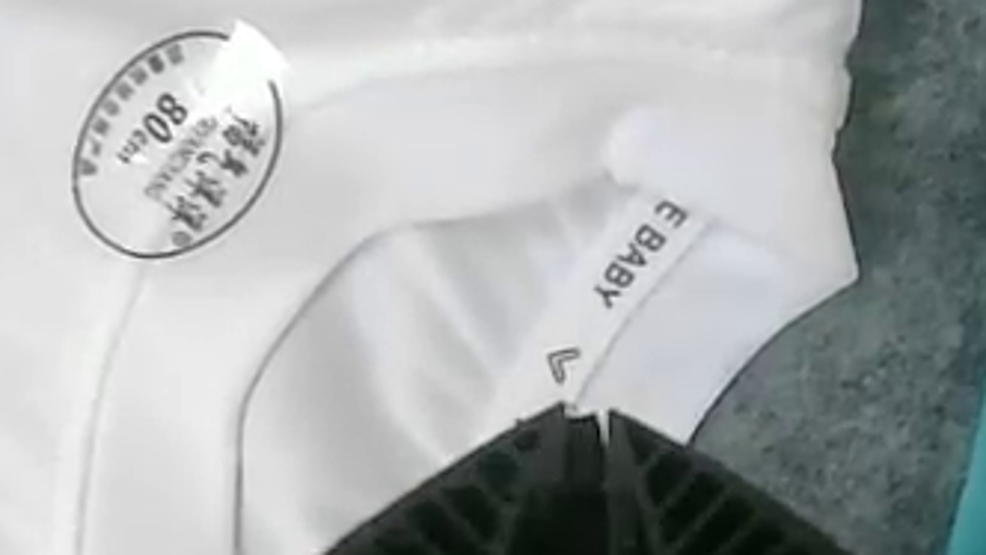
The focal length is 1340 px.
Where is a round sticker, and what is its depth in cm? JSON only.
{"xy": [176, 138], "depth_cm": 16.6}
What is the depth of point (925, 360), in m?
0.179
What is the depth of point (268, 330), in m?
0.174
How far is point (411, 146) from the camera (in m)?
0.167
